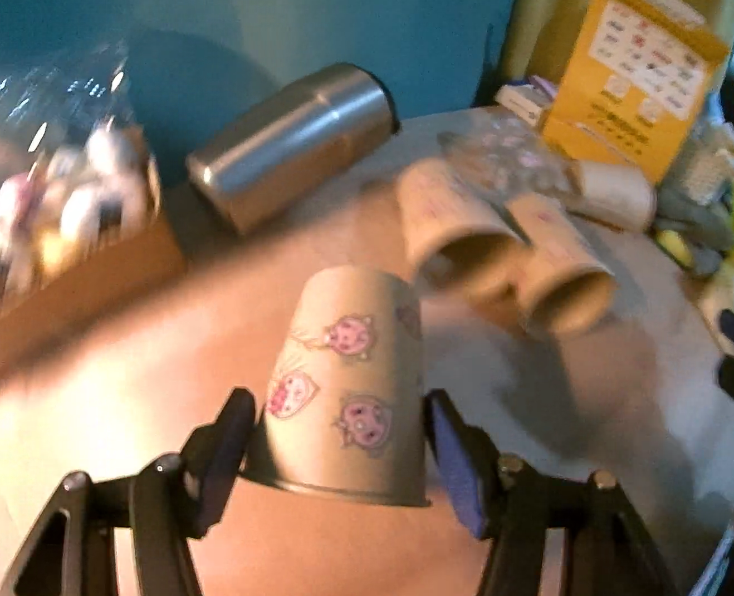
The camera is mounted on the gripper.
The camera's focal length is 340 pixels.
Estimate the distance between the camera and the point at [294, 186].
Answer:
23.1cm
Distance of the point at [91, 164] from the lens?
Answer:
16.4cm
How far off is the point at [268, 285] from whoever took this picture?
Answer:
22.1cm
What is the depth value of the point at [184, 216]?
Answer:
24.9cm
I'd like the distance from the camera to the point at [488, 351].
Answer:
21.1cm
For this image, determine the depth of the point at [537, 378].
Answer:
20.4cm
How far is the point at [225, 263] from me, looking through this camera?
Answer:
22.7cm
